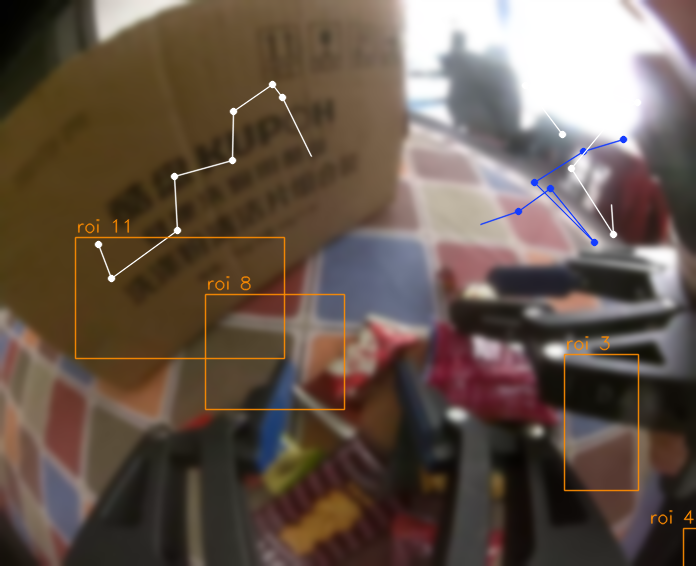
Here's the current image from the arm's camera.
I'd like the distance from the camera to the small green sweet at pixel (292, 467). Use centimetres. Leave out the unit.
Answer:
9.5
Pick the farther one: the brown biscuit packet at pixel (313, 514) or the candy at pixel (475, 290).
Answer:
candy
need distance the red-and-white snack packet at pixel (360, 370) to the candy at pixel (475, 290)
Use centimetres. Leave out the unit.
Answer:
7.8
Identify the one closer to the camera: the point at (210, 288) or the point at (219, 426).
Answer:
point at (219, 426)
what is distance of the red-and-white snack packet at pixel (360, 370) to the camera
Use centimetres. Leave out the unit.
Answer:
10.8
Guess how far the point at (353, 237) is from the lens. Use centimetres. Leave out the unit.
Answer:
18.0
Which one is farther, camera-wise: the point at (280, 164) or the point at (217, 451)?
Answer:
point at (280, 164)
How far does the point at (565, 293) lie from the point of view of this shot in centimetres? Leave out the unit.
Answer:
10.7
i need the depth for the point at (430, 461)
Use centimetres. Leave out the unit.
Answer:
6.4
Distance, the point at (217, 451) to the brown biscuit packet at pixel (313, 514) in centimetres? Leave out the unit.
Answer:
5.9
